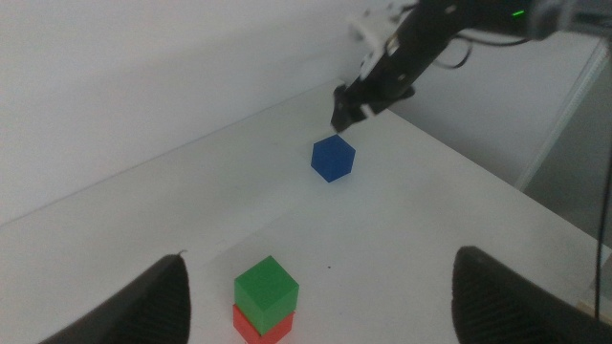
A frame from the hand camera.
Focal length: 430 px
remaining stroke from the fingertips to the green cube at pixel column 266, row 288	11 inches.
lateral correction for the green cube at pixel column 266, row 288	Left.
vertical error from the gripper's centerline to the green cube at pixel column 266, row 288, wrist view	8 inches down.
